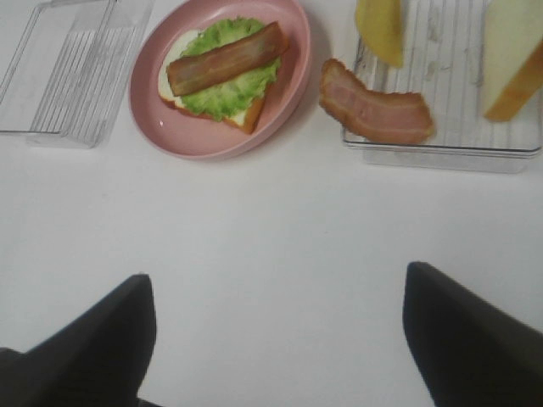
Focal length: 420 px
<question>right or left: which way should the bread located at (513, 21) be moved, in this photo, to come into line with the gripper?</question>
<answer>left</answer>
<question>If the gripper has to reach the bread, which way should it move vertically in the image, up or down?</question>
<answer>up</answer>
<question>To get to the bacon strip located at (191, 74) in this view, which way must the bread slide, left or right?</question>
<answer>left</answer>
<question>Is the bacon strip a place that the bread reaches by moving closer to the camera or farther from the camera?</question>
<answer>farther</answer>
